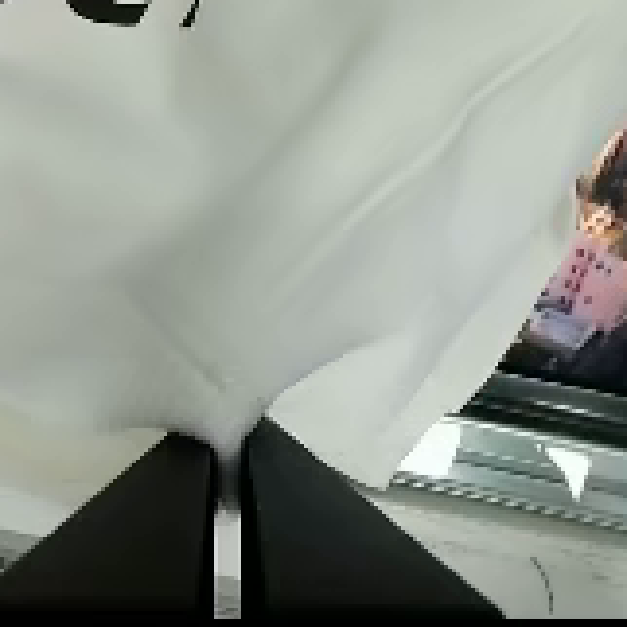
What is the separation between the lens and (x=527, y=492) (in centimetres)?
40.7

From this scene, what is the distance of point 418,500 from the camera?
0.41 meters

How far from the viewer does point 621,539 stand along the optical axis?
1.355ft

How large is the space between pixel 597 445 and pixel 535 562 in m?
0.07

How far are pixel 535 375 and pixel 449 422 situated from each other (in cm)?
4.1

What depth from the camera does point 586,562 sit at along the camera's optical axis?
0.42m

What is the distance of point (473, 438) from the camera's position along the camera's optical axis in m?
0.40

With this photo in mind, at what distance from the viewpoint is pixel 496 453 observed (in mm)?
400

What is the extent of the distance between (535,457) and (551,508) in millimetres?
27

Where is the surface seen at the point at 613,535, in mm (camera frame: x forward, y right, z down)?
(413, 133, 100)

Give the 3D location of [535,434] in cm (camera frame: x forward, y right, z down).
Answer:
(39.6, 9.5, 5.2)

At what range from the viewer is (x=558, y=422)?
39.3cm

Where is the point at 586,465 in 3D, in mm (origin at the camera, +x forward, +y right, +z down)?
(400, 118, 66)

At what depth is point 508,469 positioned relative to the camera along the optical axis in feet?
1.32

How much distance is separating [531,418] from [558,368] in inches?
1.05

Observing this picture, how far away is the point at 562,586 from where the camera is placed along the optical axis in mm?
423

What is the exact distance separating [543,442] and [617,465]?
33 mm
